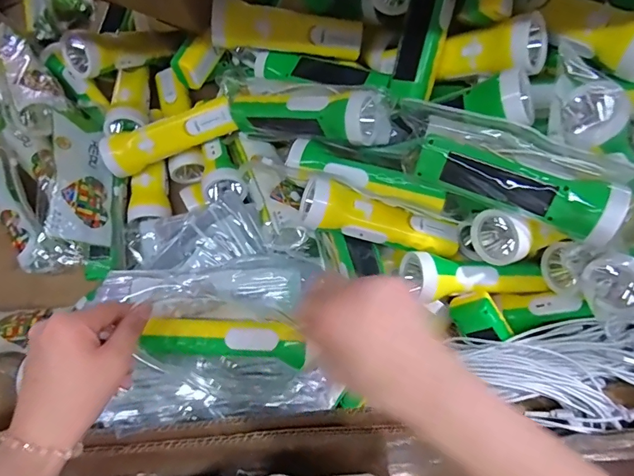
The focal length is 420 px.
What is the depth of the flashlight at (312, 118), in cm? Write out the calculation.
Endpoints: (231, 110), (391, 118)
Physical span ~ 17.4 cm
Apparent span = sqrt((391 - 231)**2 + (118 - 110)**2) = 160 px
Distance = focal length * physical span / apparent span = 420 * 17.4 / 160 = 45.7 cm
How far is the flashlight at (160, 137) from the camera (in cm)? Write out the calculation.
Endpoints: (103, 161), (232, 116)
Physical span ~ 16.9 cm
Apparent span = sqrt((232 - 103)**2 + (161 - 116)**2) = 137 px
Distance = focal length * physical span / apparent span = 420 * 16.9 / 137 = 51.8 cm
